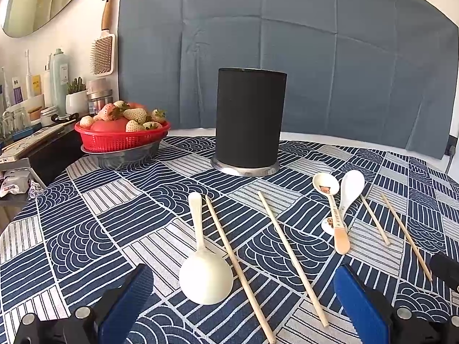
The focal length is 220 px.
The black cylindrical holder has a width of 100 millimeters.
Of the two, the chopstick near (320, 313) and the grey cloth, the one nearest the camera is the chopstick.
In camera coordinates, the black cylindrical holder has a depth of 282 millimeters.
